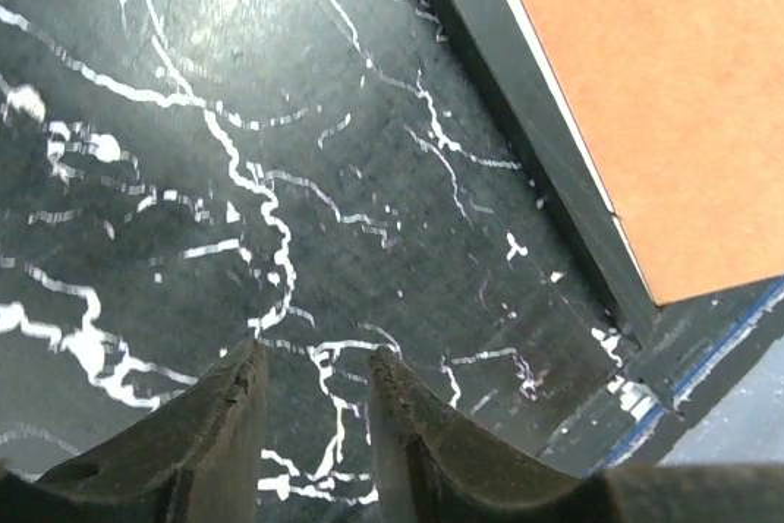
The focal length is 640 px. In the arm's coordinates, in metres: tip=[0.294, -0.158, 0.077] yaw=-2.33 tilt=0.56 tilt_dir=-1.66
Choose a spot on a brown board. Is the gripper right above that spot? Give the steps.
Brown board: pixel (748, 38)
Spot straight below the gripper: (228, 241)
Gap right in the image ≈ 0.159 m
Gap up in the image ≈ 0.056 m
Image right, in the arm's axes = (cos(yaw), sin(yaw)) = (cos(-2.33), sin(-2.33)) = (-0.688, -0.725)
Image up, in the arm's axes = (-sin(yaw), cos(yaw)) = (0.725, -0.688)
Move = gap right * image right + gap up * image up = 0.159 * (-0.688, -0.725) + 0.056 * (0.725, -0.688) = (-0.069, -0.154) m
New position = tip + move = (0.294, -0.158) + (-0.069, -0.154) = (0.225, -0.312) m
Length of the move = sqrt((-0.069)^2 + (-0.154)^2) = 0.169 m
Lined up (within 0.02 m)? 0.169 >= 0.02, so no
